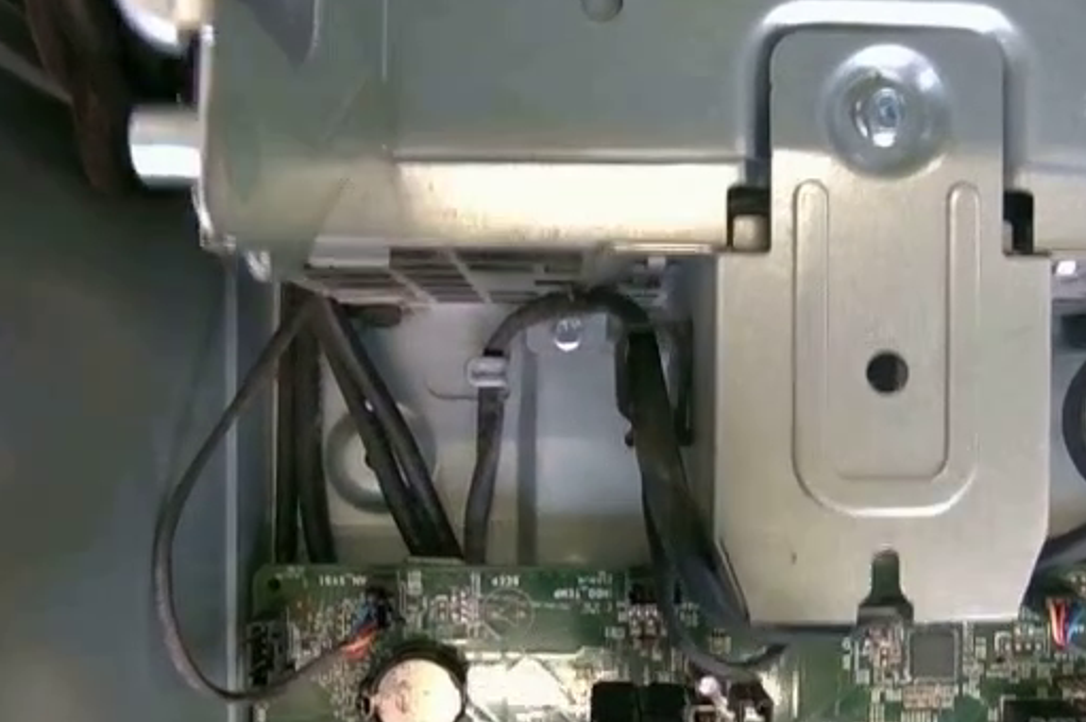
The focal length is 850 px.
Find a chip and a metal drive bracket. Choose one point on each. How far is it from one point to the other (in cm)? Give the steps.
Chip: at (929, 646), depth: about 20.2 cm
Metal drive bracket: at (883, 351), depth: about 11.8 cm
Offset across the image: about 7.9 cm
Depth offset = 20.2 - 11.8 = 8.4 cm
Straight-line distance = sqrt(offset across the image^2 + depth offset^2) = sqrt(7.9^2 + 8.4^2) = 11.5 cm
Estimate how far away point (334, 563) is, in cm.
21.3
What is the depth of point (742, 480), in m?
0.118
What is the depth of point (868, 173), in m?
0.118
